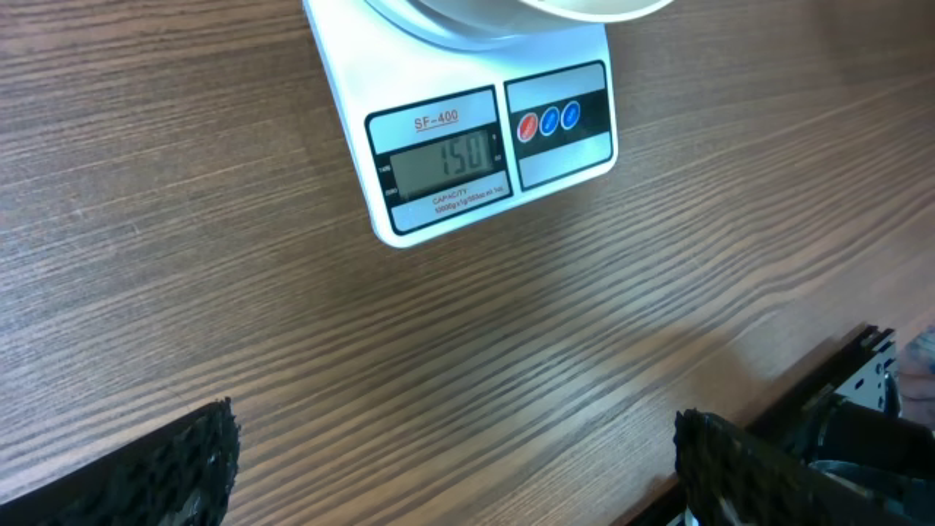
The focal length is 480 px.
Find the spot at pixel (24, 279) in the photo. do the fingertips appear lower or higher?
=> Lower.
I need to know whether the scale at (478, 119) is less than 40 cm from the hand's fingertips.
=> Yes.
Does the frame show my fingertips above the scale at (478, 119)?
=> No.
